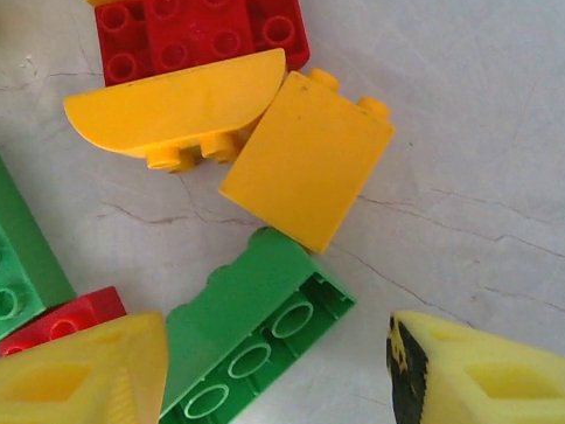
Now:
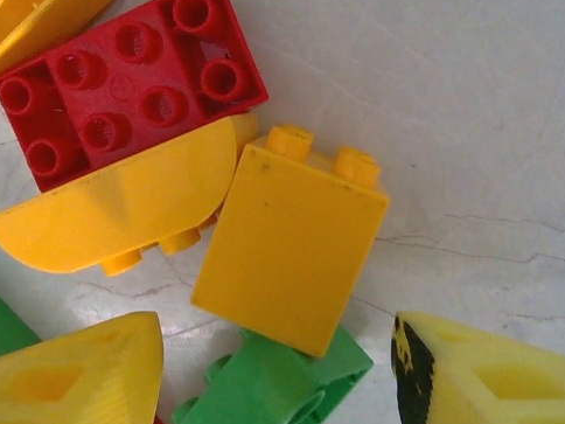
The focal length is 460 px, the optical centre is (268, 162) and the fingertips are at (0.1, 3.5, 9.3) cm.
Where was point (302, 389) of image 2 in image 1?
[300, 273]
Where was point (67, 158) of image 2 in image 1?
[140, 70]
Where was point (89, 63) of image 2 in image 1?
[179, 5]
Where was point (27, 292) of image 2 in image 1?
[54, 205]
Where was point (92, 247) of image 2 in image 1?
[147, 131]
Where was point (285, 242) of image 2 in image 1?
[308, 150]
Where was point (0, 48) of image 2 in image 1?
out of view
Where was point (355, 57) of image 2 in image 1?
[376, 54]
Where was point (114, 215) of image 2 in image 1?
[173, 108]
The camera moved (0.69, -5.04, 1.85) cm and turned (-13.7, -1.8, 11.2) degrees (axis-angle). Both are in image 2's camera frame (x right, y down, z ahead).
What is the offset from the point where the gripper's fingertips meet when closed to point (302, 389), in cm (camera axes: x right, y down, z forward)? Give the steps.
Match in image 1: (300, 273)
Lens distortion: small
Without the rotation = (300, 273) rotated by (13.7, 1.8, -11.2) degrees = (323, 152)
Parallax in y = 152 − 389 = -237 px
Pixels from centre = 152 − 162 = -10 px
Depth = (focal length × move down − pixels from centre × move ahead) / parallax = (460 × (-5.04) − (-10) × 1.85) / (-237) = (-2318.4 − (-18.5)) / (-237) = -2299.9 / (-237) = 9.7 cm
Right of the camera = (x − centre x) × depth / focal length = (302 − 268) × 9.7 / 460 = 0.7 cm
Down from the camera = (y − centre y) × depth / focal length = (389 − 162) × 9.7 / 460 = 4.8 cm
Offset = (right, down, depth) − fingertips = (0.7, 4.8, 9.7) − (0.1, 3.5, 9.3) = (0.6, 1.3, 0.4) cm
Between the fingers? maybe
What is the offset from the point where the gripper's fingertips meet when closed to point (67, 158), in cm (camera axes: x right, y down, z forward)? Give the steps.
Match in image 1: (140, 70)
Lens distortion: small
Without the rotation = (140, 70) rotated by (13.7, 1.8, -11.2) degrees = (119, -22)
Parallax in y = -22 − 158 = -180 px
Pixels from centre = -22 − 162 = -184 px
Depth = (focal length × move down − pixels from centre × move ahead) / parallax = (460 × (-5.04) − (-184) × 1.85) / (-180) = (-2318.4 − (-340.4)) / (-180) = -1978 / (-180) = 11.0 cm
Right of the camera = (x − centre x) × depth / focal length = (67 − 268) × 11.0 / 460 = -4.8 cm
Down from the camera = (y − centre y) × depth / focal length = (158 − 162) × 11.0 / 460 = -0.1 cm
Offset = (right, down, depth) − fingertips = (-4.8, -0.1, 11.0) − (0.1, 3.5, 9.3) = (-4.9, -3.6, 1.7) cm
Between the fingers? no
